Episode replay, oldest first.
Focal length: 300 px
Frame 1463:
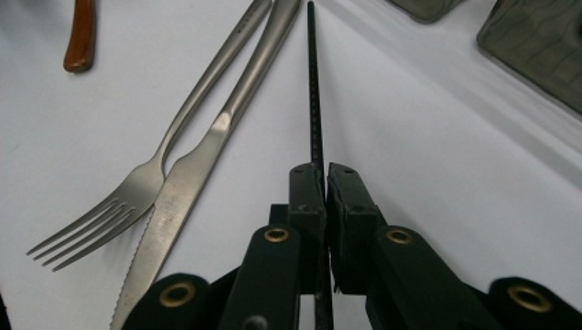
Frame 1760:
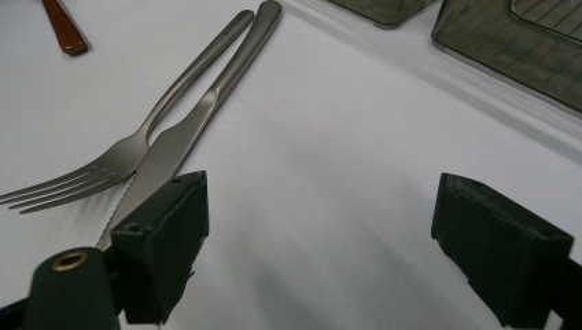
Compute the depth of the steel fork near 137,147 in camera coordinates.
about 153 millimeters
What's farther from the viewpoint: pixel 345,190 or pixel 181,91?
pixel 181,91
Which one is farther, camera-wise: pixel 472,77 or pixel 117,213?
pixel 472,77
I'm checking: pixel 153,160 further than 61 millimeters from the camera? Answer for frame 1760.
yes
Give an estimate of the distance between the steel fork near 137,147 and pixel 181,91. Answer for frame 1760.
about 46 millimeters
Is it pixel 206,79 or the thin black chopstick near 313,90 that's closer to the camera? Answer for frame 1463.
the thin black chopstick near 313,90
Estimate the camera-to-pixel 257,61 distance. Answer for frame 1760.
about 193 millimeters
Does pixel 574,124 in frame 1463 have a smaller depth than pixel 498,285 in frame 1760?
no
